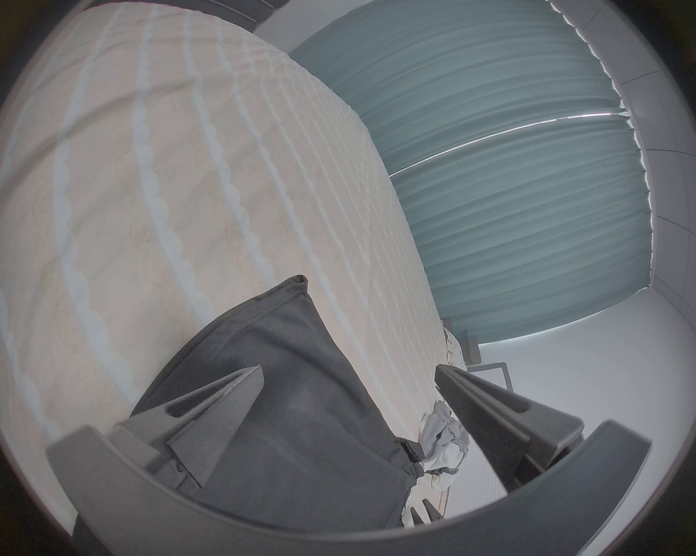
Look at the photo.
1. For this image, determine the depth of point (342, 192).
The depth of point (342, 192) is 38.6 centimetres.
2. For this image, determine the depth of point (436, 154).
The depth of point (436, 154) is 111.5 centimetres.
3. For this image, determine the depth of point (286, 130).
The depth of point (286, 130) is 26.6 centimetres.
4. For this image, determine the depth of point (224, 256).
The depth of point (224, 256) is 14.8 centimetres.
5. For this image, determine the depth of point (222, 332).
The depth of point (222, 332) is 12.8 centimetres.
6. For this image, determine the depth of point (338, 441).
The depth of point (338, 441) is 18.2 centimetres.
